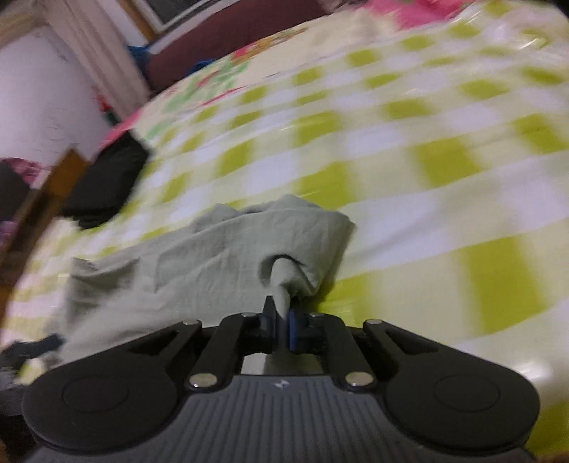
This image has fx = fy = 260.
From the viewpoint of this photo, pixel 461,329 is 11 centimeters away.
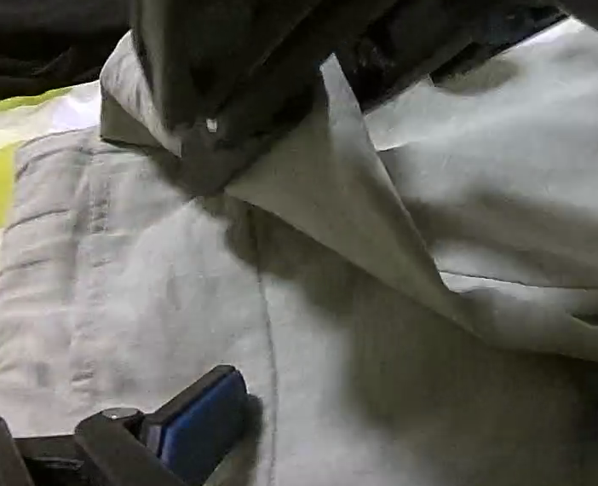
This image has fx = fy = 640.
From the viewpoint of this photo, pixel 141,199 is 21 centimeters away.
